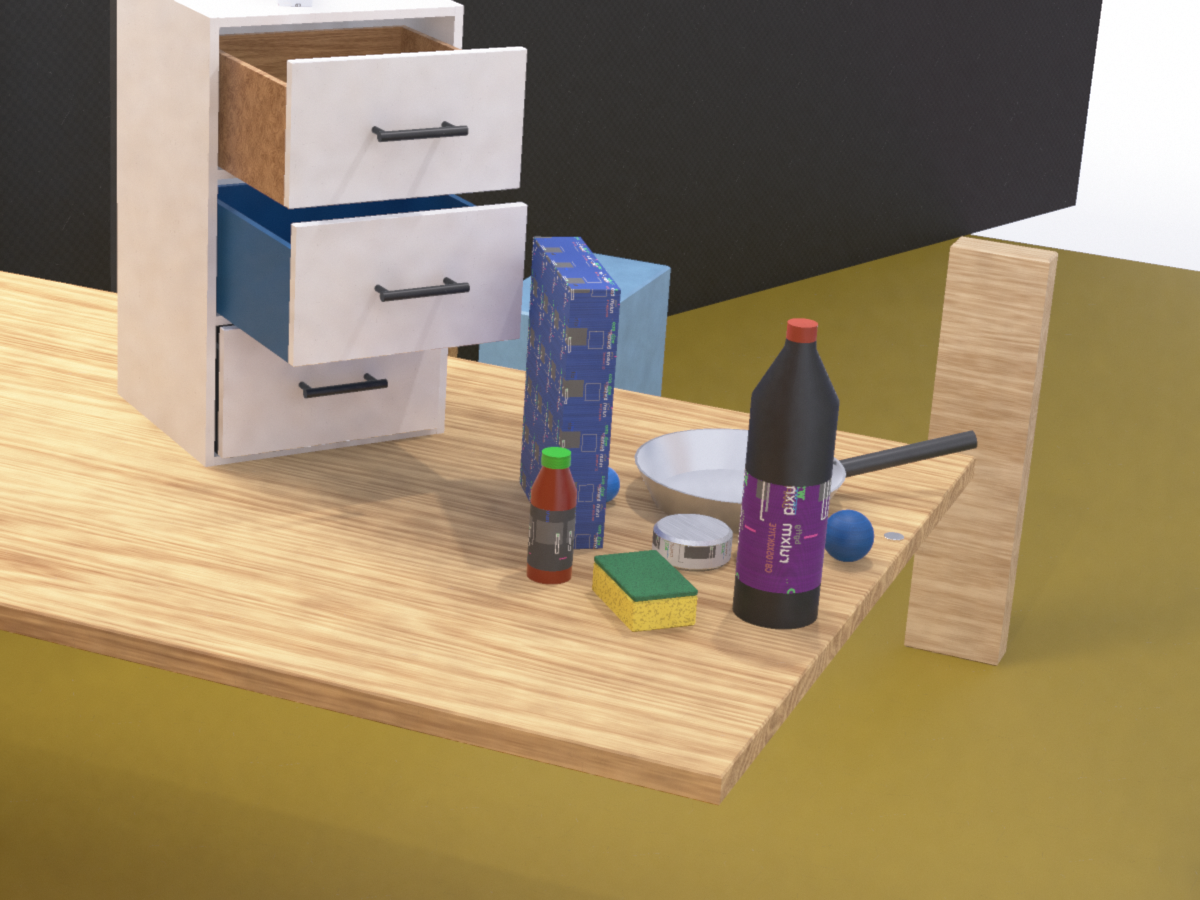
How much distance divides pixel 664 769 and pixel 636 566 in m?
0.359

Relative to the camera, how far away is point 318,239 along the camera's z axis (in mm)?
2645

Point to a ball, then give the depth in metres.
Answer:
[848, 536], 2.709 metres

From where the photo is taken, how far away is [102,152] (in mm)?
4877

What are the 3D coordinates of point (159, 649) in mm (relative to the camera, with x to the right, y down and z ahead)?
(-425, 192, 2447)

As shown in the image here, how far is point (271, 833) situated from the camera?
3770mm

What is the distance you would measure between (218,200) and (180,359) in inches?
8.07

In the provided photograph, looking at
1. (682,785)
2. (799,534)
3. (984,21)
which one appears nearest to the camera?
(682,785)

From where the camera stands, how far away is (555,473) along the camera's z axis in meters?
2.601

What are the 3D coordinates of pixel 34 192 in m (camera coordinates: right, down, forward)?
(-1.066, -0.485, 4.785)

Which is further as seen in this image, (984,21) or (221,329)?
(984,21)

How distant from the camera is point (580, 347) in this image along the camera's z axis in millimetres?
2645

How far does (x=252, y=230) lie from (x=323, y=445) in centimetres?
32.9

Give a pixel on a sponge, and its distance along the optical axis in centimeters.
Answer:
(644,590), 253.6 centimeters

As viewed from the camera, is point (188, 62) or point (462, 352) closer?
point (188, 62)

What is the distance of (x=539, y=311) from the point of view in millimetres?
2775

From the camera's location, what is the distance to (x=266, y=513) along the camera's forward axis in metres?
2.766

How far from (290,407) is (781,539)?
66.7cm

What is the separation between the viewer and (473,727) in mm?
2339
